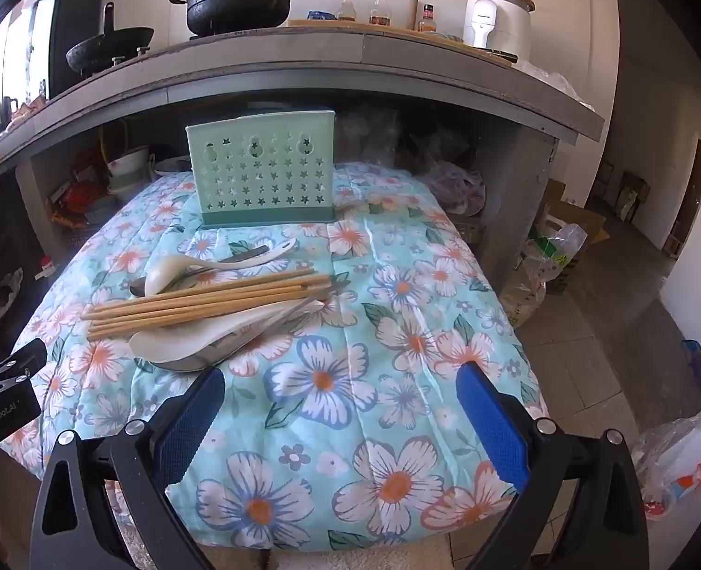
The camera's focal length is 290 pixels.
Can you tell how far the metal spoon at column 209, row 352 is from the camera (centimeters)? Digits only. 19.0
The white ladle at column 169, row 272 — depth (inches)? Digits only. 9.4
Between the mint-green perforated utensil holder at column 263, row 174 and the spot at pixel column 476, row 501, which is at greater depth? mint-green perforated utensil holder at column 263, row 174
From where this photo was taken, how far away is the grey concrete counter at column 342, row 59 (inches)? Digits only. 14.2
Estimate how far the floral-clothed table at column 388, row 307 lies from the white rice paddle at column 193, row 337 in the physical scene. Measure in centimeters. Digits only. 17.1
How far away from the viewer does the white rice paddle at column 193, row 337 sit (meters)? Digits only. 0.204
